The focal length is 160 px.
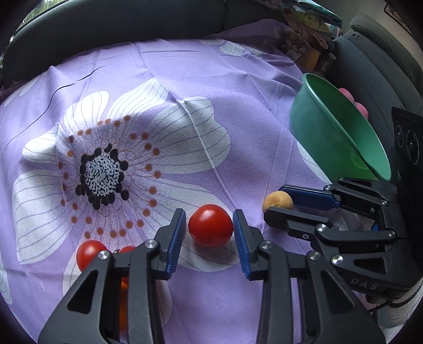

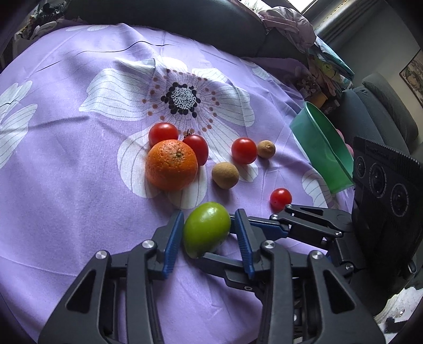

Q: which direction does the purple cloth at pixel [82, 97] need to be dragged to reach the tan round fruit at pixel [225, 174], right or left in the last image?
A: Right
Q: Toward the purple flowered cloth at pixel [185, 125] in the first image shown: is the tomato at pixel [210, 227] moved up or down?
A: Up
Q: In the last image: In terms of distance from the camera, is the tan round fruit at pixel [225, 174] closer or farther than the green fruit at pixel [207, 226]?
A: Farther
